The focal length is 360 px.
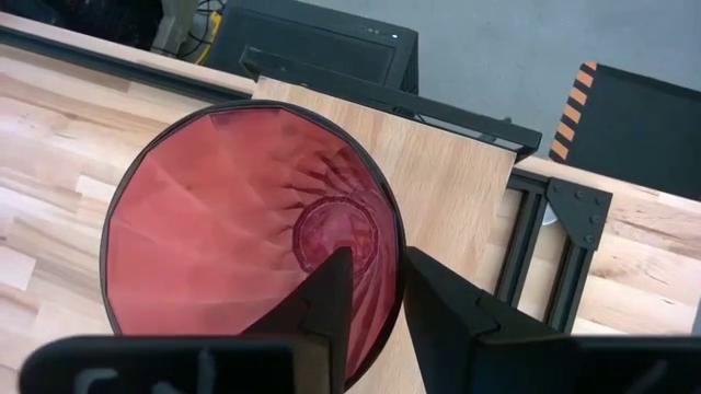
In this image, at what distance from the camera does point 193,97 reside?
1.436 ft

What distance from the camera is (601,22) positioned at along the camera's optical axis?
1.205 m

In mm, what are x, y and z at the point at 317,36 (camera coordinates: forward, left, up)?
(796, 69, 368)

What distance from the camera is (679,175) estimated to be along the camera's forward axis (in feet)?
3.708

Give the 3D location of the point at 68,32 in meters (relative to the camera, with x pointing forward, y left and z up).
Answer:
(0.461, 0.368, 0.220)

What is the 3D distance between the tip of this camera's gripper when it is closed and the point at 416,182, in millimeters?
150

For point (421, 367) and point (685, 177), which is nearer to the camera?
point (421, 367)

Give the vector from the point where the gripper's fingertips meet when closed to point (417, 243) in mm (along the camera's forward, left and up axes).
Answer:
(139, -38, -12)

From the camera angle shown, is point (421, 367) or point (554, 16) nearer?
point (421, 367)

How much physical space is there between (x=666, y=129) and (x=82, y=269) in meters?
1.577

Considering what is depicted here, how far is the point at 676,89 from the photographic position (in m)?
1.153

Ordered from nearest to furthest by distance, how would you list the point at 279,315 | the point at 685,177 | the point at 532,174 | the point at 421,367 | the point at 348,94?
the point at 279,315 → the point at 421,367 → the point at 348,94 → the point at 532,174 → the point at 685,177

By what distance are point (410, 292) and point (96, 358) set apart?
0.252 ft

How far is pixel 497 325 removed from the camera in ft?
0.202

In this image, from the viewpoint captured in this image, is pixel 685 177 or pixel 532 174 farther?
pixel 685 177

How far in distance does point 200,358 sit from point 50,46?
1.985 feet

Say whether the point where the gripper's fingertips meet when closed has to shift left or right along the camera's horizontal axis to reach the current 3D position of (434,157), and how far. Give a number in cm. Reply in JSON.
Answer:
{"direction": "right", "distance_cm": 5.0}

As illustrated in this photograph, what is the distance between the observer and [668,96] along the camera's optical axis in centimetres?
115.4

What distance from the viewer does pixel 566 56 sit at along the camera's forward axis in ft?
3.960

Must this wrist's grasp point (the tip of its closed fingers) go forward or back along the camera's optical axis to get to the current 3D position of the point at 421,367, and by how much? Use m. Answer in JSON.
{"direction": "back", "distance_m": 0.018}

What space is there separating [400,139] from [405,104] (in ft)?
0.118

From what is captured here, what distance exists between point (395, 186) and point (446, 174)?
0.119 ft

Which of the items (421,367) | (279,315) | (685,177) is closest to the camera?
(279,315)

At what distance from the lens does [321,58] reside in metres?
0.790

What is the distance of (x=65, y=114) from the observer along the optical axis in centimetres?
45.8

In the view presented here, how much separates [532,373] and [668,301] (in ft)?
1.446

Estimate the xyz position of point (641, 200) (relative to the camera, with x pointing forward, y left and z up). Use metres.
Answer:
(0.367, -0.308, -0.002)
